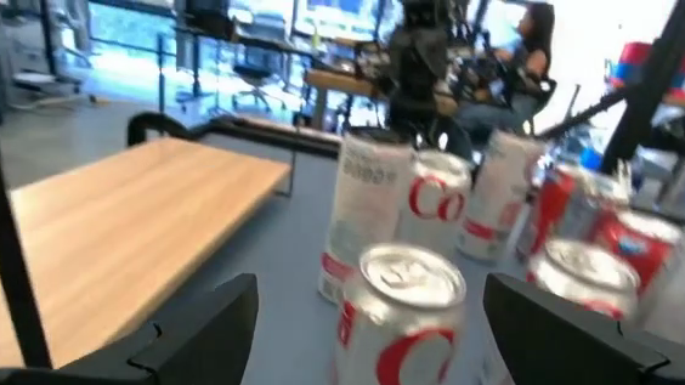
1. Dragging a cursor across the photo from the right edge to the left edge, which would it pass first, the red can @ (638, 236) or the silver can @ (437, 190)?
the red can
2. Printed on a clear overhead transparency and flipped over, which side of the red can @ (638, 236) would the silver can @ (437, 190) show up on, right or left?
right
